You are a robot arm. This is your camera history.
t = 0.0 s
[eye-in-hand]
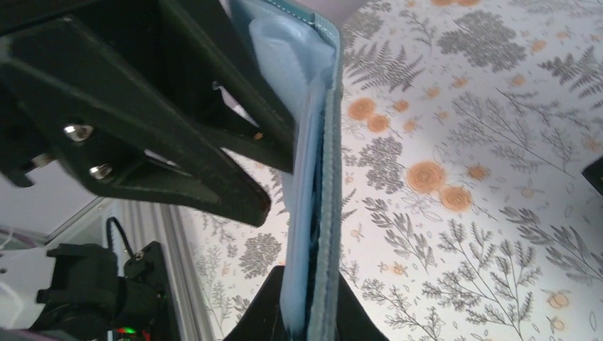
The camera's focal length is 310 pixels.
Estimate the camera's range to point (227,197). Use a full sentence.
The distance from the camera to point (227,197) comes out to 0.093 m.
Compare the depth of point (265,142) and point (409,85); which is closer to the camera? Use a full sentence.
Out of point (265,142) and point (409,85), closest to the camera is point (265,142).
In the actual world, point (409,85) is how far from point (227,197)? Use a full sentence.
Going straight from point (409,85) to point (227,197) covers 0.400 m.
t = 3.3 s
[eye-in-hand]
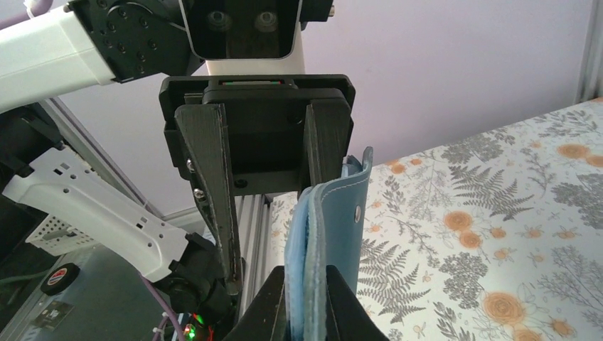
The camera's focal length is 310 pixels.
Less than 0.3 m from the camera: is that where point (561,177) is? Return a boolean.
false
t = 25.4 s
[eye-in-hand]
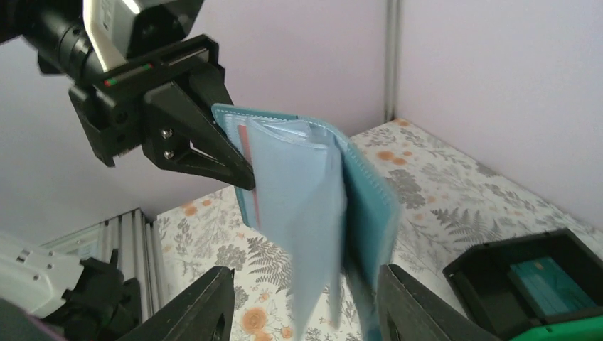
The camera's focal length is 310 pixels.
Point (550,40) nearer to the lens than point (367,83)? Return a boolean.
true
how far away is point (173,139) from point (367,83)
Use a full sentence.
From point (367,83) to point (173,139) it is 0.714 m.
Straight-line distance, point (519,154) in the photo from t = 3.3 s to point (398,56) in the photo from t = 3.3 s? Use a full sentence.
The 3D distance between point (519,154) in the photo from t = 3.3 s and point (398,56) in the photo from t = 3.3 s comes to 0.281 m.
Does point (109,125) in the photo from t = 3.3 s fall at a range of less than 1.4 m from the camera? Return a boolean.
true
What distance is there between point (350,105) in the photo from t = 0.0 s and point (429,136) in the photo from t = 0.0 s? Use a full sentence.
Point (350,105) in the photo from t = 0.0 s and point (429,136) in the photo from t = 0.0 s sit about 0.132 m from each other.
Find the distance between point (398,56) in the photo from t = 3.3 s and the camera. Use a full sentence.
Point (398,56) in the photo from t = 3.3 s is at a depth of 0.569 m.
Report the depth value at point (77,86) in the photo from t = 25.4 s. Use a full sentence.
In camera coordinates, point (77,86) in the photo from t = 25.4 s has a depth of 0.164 m.
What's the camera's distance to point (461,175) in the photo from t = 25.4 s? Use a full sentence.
The range from the camera to point (461,175) in the photo from t = 25.4 s is 0.670 m.
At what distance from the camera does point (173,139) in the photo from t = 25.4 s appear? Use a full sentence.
From the lens, point (173,139) in the photo from t = 25.4 s is about 0.199 m away.
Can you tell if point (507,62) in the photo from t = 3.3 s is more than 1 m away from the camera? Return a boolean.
false
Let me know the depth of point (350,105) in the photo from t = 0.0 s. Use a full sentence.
Point (350,105) in the photo from t = 0.0 s has a depth from the camera of 0.459 m.
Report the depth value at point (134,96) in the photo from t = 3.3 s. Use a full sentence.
In camera coordinates, point (134,96) in the photo from t = 3.3 s has a depth of 0.604 m.
